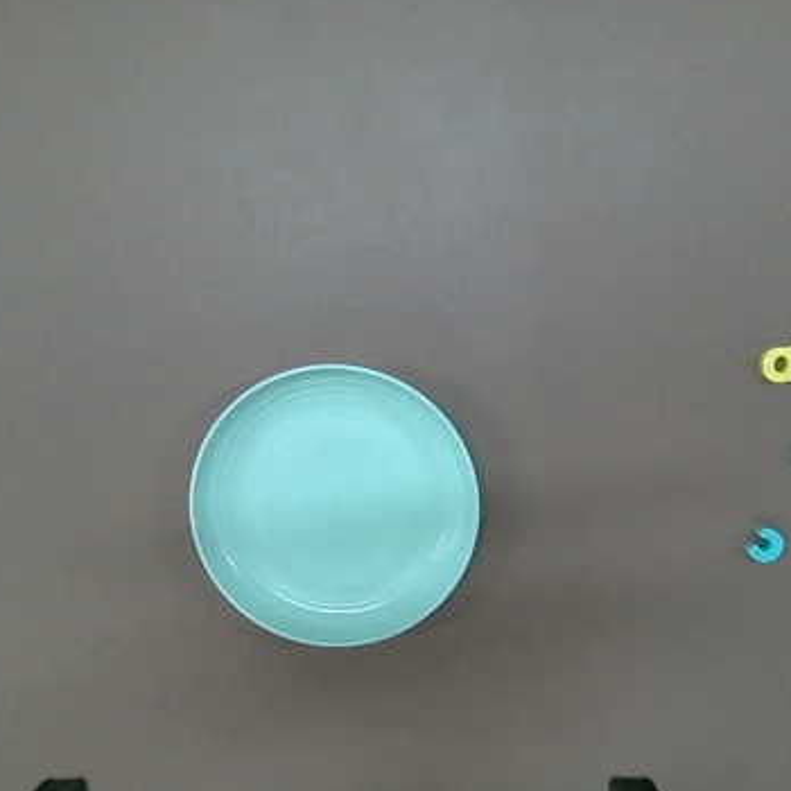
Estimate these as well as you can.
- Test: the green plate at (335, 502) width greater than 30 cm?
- No
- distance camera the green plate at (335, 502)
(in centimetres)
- About 61.7 cm
